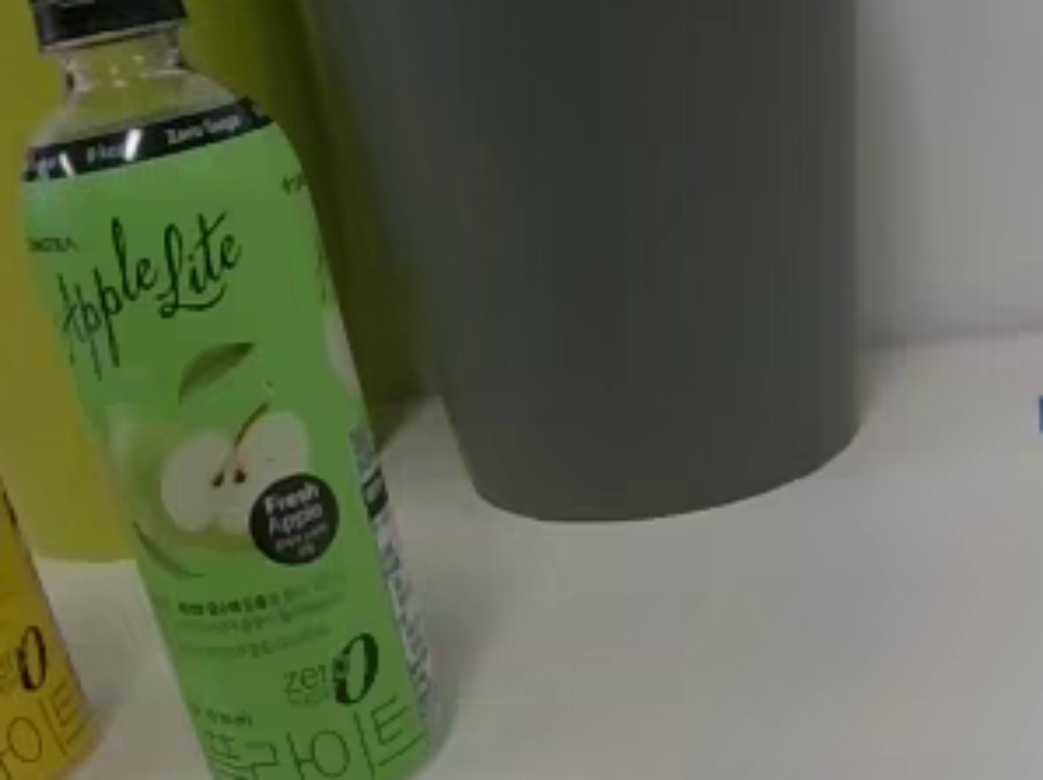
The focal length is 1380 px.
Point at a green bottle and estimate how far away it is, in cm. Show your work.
Location: (225, 417)
Endpoints: (79, 401), (345, 327)
Size in the image = √((345 − 79)² + (401 − 327)²) = 276 px
True size ≈ 6.1 cm
Distance from the camera = focal length × true size / size in the image = 1380 × 6.1 / 276 = 30.5 cm
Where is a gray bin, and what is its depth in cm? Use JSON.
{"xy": [607, 138], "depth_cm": 42.1}
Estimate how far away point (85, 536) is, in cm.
52.4
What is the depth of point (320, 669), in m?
0.329
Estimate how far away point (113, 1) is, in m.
0.280
